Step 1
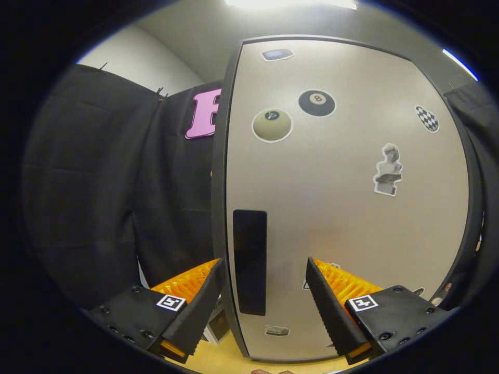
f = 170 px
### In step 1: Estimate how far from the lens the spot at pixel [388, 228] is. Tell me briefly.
Estimated at 5 inches.

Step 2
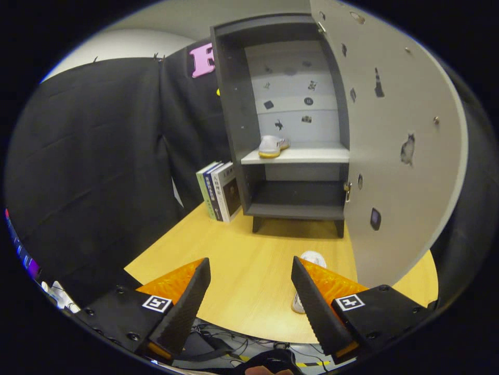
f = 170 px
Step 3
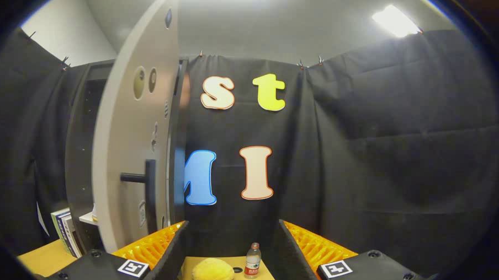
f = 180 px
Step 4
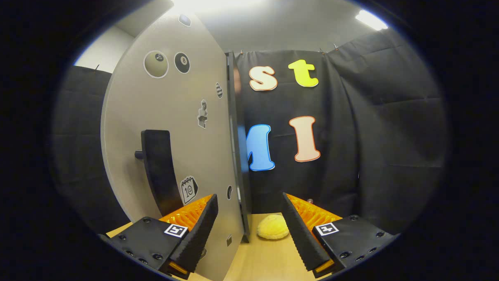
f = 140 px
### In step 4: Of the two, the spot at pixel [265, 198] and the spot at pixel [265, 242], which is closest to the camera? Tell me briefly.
The closer one is the spot at pixel [265, 242].

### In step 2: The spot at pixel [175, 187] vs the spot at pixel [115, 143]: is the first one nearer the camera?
No.

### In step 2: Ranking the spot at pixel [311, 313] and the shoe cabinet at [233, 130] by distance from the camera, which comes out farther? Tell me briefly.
The shoe cabinet at [233, 130].

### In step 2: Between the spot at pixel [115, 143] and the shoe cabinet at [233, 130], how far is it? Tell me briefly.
roughly 29 inches

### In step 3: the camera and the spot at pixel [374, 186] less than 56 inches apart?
Yes.

